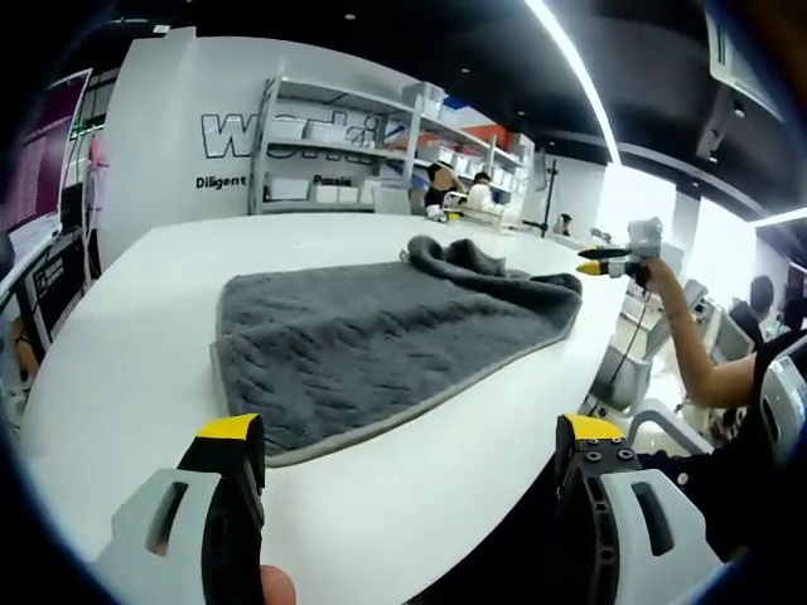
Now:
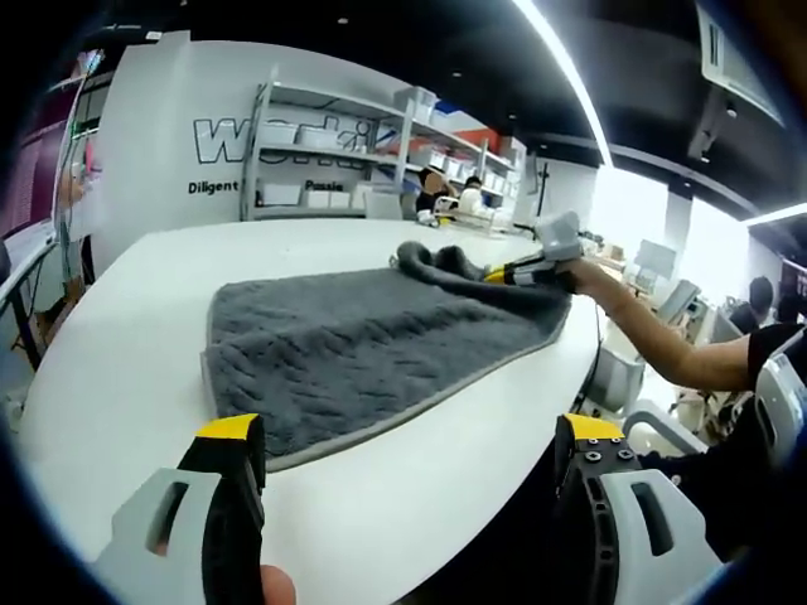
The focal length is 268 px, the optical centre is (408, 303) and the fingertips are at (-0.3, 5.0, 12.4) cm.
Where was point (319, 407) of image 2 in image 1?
[333, 399]
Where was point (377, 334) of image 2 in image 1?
[391, 327]
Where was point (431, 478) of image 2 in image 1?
[445, 473]
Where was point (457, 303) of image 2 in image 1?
[468, 297]
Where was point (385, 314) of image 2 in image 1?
[398, 307]
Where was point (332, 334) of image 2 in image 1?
[345, 326]
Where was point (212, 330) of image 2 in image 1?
[222, 322]
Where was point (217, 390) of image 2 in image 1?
[228, 381]
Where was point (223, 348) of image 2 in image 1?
[234, 339]
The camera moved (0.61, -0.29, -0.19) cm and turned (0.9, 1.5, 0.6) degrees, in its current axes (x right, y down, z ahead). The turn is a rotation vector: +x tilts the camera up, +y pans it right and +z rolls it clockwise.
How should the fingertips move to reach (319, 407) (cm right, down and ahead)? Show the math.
Same point in image 1: (333, 399)
Lens distortion: small
Corrected for the turn = (333, 399) rotated by (-0.9, -1.5, -0.6) degrees = (326, 405)
Shift in x = 326 - 319 = 7 px, too small to triangulate
Estimated depth: about 17.4 cm
Right of the camera: about -6.3 cm
Down from the camera: about 7.4 cm
From the fingertips = (right, down, depth) - fingertips = (-6.3, 7.4, 17.4) - (-0.3, 5.0, 12.4) = (-6.0, 2.4, 5.0) cm
Between the fingers? no
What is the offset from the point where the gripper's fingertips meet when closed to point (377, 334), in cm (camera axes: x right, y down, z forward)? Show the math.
Same point in image 1: (391, 327)
Lens distortion: small
Corrected for the turn = (391, 327) rotated by (-0.9, -1.5, -0.6) degrees = (384, 332)
Shift in x = 384 - 377 = 7 px, too small to triangulate
Estimated depth: about 26.7 cm
Right of the camera = (x - centre x) * depth / focal length = (377 - 408) * 26.7 / 268 = -3.1 cm
Down from the camera = (y - centre y) * depth / focal length = (334 - 303) * 26.7 / 268 = 3.1 cm
From the fingertips = (right, down, depth) - fingertips = (-3.1, 3.1, 26.7) - (-0.3, 5.0, 12.4) = (-2.8, -1.9, 14.3) cm
Between the fingers? no
